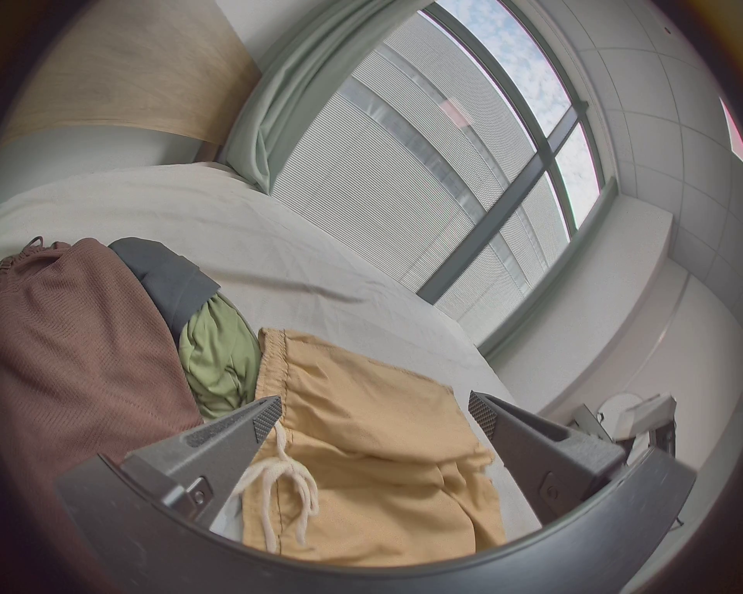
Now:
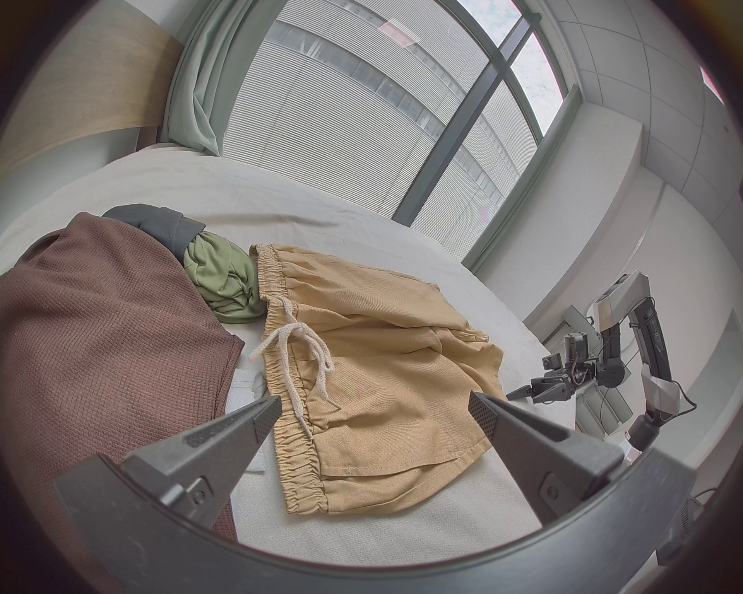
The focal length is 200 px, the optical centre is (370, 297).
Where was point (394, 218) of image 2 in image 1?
[419, 293]
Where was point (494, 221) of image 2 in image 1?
[518, 310]
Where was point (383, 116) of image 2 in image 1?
[429, 193]
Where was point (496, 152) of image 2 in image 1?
[530, 242]
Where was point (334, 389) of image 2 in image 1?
[313, 529]
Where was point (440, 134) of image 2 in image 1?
[479, 218]
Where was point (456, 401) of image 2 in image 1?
[442, 541]
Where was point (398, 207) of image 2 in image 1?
[426, 282]
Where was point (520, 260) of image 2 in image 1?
[538, 353]
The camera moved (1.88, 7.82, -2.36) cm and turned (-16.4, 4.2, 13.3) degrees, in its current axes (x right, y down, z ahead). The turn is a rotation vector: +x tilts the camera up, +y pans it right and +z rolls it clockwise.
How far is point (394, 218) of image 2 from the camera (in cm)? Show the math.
Match in image 1: (419, 293)
Lens distortion: small
With the camera's turn undone = (419, 293) rotated by (16.4, -4.2, -13.3) degrees = (397, 225)
Disparity in y = 225 - 218 = 7 px, too small to triangulate
Estimated depth: about 150.0 cm
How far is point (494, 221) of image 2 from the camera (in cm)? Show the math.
Match in image 1: (518, 310)
Lens distortion: too large to triangulate
Estimated depth: about 171.6 cm
